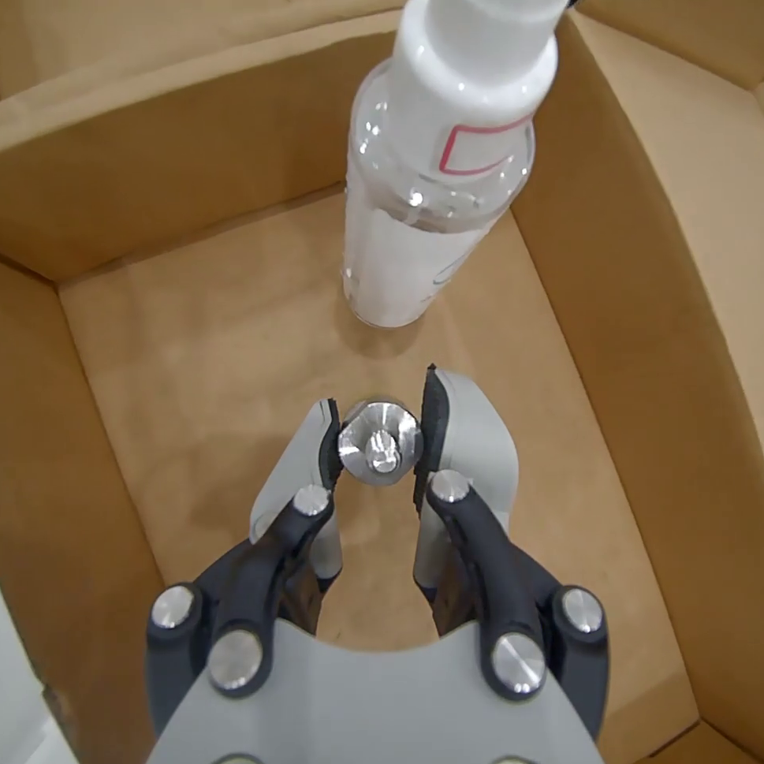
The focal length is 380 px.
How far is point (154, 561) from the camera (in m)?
0.153
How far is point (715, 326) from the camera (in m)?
0.115
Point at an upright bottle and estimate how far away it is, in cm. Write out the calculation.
Location: (438, 197)
Edge pixels: (349, 132), (528, 177)
Apparent span = √((528 - 349)² + (177 - 132)²) = 185 px
Actual span ≈ 3.9 cm
Depth = focal length · actual span / apparent span = 380 · 3.9 / 185 = 8.0 cm
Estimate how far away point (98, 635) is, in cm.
11.2
